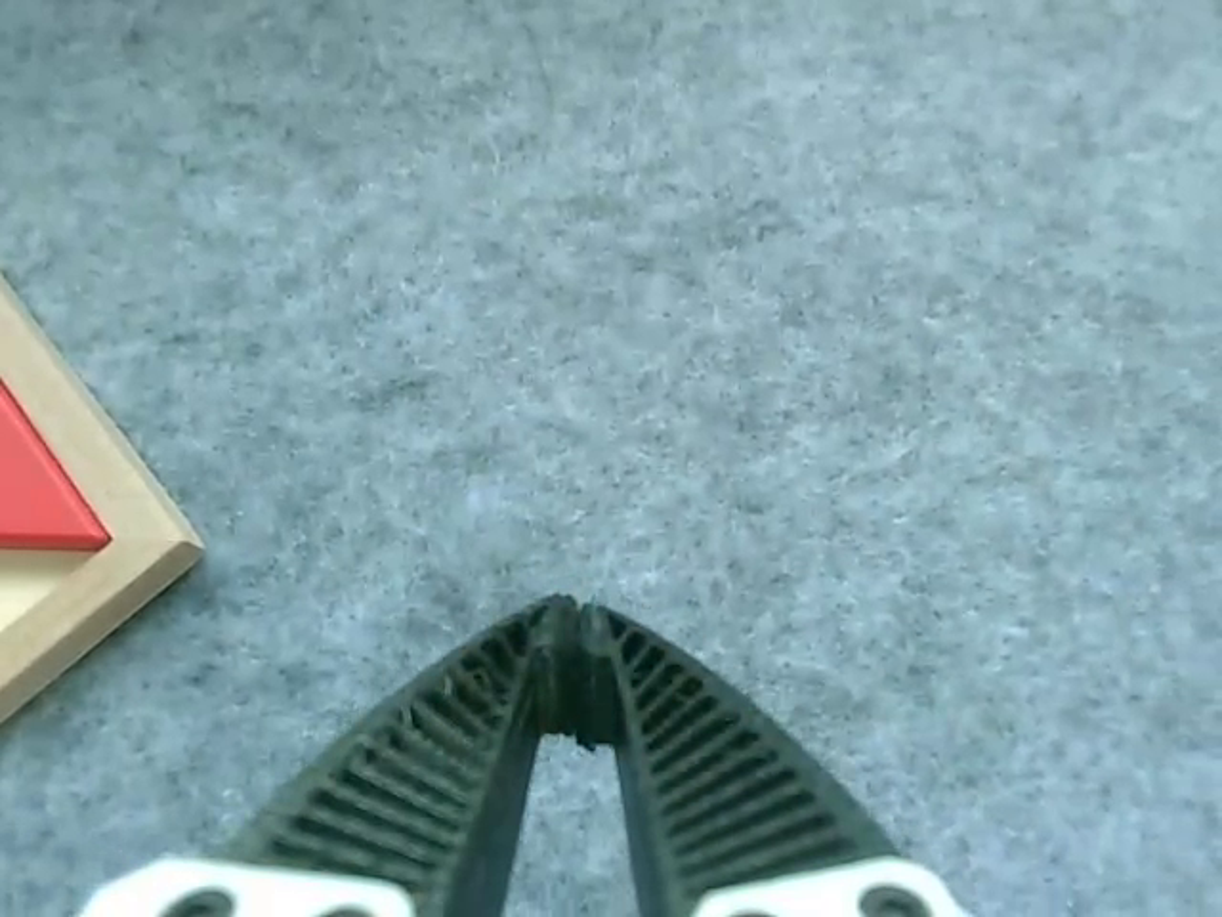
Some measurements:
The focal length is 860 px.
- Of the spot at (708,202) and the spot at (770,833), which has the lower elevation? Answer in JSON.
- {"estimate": "spot at (708,202)"}
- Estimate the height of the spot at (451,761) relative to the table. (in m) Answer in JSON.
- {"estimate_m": 0.058}
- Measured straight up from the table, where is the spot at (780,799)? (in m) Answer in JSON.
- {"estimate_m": 0.060}
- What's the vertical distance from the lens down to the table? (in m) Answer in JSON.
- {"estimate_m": 0.153}
